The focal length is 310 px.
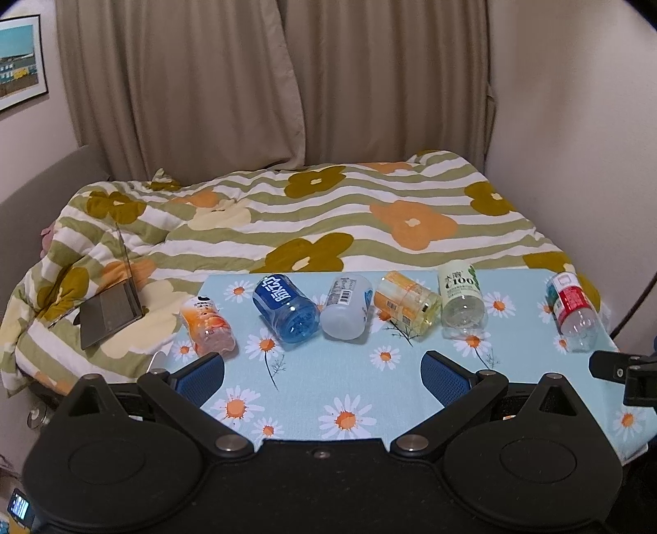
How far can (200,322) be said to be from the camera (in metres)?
0.37

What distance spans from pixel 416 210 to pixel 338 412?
0.85 m

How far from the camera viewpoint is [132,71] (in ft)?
3.41

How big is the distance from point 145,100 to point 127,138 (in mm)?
226

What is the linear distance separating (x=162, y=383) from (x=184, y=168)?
1721mm

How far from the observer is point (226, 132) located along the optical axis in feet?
4.36

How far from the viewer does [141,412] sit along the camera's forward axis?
85mm

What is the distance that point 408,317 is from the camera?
383 mm

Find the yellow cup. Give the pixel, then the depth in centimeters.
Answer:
(405, 304), 38.5 centimeters

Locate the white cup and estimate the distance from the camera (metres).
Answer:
[347,306], 0.380 metres

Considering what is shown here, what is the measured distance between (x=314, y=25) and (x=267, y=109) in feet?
1.57

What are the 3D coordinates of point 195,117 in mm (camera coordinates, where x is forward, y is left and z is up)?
(1286, 644, 846)

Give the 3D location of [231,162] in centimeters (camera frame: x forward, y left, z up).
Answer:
(142.9, 46.4, 62.5)

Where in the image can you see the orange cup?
(207, 325)

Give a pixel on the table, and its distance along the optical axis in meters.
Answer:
[411, 394], 0.339 meters

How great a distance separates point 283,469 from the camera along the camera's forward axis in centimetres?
5.4

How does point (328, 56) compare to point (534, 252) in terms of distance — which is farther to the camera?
point (328, 56)

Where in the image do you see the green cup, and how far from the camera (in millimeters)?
(460, 302), 375 millimeters

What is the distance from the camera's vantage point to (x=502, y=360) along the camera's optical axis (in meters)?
0.36

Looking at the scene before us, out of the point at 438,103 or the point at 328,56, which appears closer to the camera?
the point at 328,56

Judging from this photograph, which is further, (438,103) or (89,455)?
(438,103)

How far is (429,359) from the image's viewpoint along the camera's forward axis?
0.13 meters

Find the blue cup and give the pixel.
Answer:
(286, 308)
